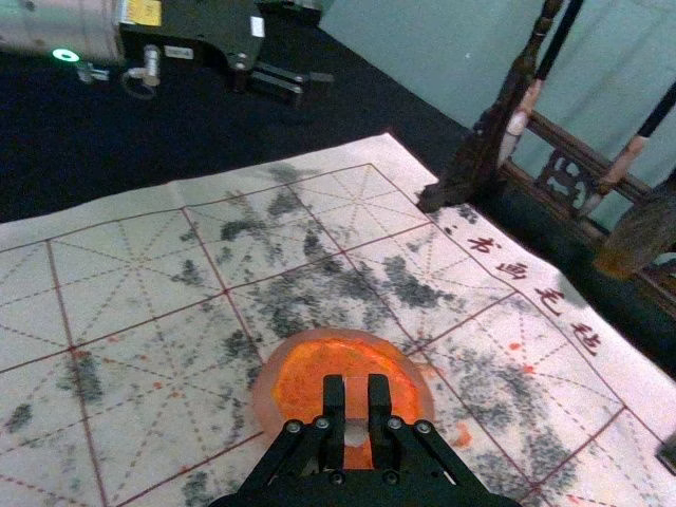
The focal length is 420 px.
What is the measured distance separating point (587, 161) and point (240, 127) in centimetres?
32.9

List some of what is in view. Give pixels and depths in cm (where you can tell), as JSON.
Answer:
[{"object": "small block", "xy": [357, 395]}, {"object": "dish", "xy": [277, 393], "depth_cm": 22.7}]

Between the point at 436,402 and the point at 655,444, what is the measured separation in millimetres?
136

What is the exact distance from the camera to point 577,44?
38.5 centimetres

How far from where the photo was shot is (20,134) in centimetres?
38.9

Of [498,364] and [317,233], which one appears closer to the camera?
[498,364]

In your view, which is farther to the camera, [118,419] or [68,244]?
[68,244]

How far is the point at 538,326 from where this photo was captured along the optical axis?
296 mm

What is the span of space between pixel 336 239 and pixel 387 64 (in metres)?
0.371

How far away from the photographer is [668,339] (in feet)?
1.018

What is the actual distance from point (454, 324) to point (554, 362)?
68 mm

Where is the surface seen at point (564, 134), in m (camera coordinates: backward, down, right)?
(-0.302, -0.087, 0.168)

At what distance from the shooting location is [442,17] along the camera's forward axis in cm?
50.1

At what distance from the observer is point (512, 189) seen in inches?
16.77

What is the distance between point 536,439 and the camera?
242 millimetres

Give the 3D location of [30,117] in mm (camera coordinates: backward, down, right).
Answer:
(-411, -136, -304)

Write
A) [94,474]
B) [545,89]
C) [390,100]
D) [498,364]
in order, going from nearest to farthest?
[94,474]
[498,364]
[545,89]
[390,100]

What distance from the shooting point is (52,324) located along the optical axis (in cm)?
25.8
